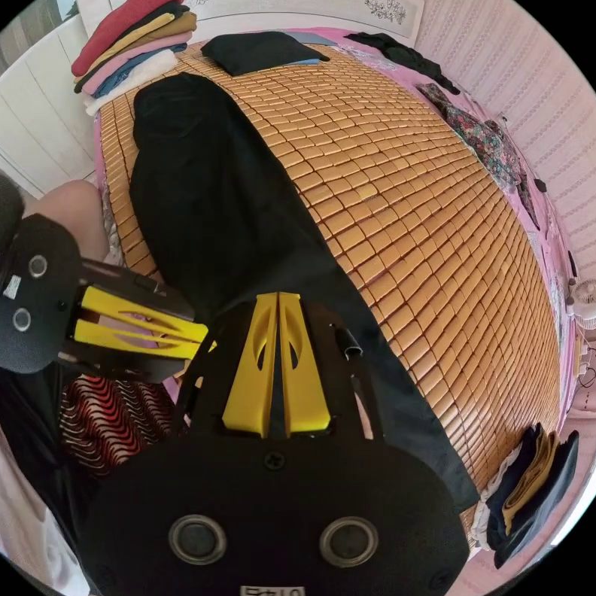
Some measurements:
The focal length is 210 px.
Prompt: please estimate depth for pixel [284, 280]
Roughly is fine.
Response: That's 23 cm.

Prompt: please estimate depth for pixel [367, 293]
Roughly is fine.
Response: That's 25 cm.

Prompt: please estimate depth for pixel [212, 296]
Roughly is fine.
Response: That's 21 cm.

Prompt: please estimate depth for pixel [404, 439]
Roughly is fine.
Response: That's 22 cm.

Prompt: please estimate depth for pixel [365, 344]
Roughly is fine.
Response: That's 24 cm.

